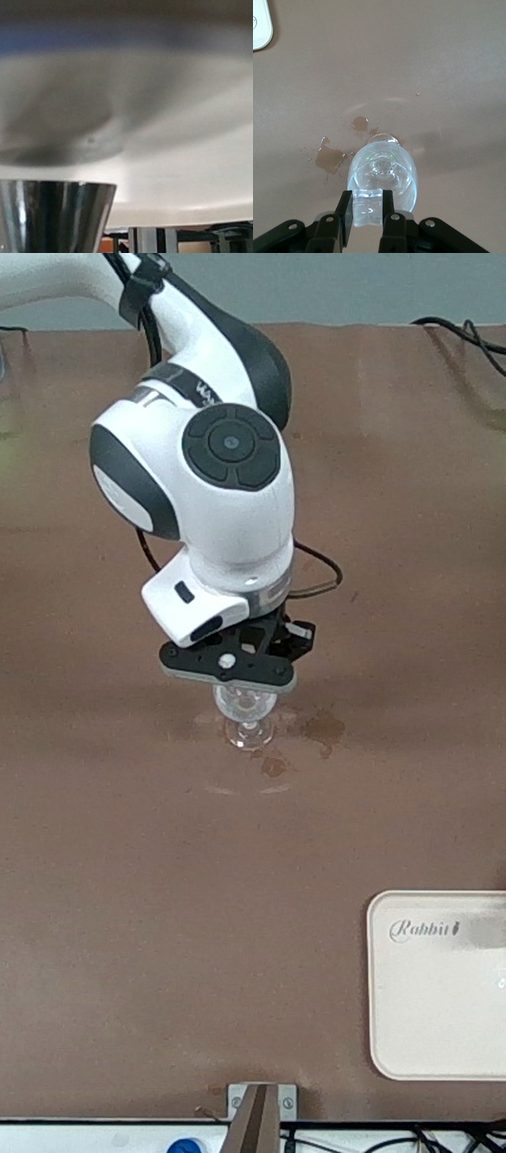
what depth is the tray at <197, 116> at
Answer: Roughly 0.109 m.
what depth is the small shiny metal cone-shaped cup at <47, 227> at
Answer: Roughly 0.126 m.
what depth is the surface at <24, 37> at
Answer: Roughly 0.064 m.
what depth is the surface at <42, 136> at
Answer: Roughly 0.119 m.
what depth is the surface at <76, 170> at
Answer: Roughly 0.168 m.
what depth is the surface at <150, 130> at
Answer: Roughly 0.118 m.
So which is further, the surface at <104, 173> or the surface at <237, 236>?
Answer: The surface at <237, 236>.
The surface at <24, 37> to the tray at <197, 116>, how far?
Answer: Roughly 0.055 m.
